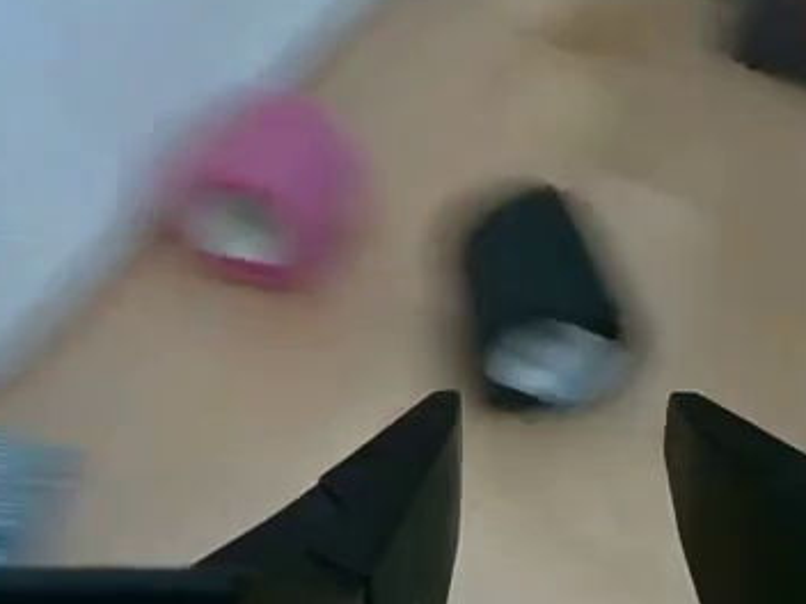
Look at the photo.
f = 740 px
Prompt: How far does the hand have to reach forward to get level with the black roll located at (541, 300)? Tell me briefly.
Response: Approx. 9.6 cm.

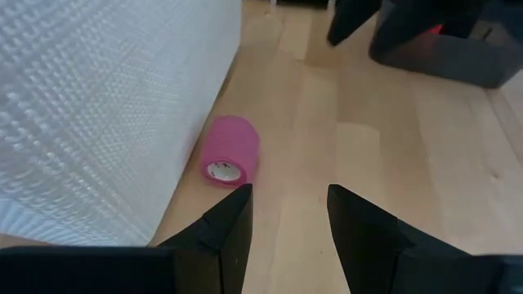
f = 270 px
Prompt: How far does the hand have to reach forward to get level with the pink roll located at (231, 151)? Tell me briefly.
Response: Approx. 12.7 cm.

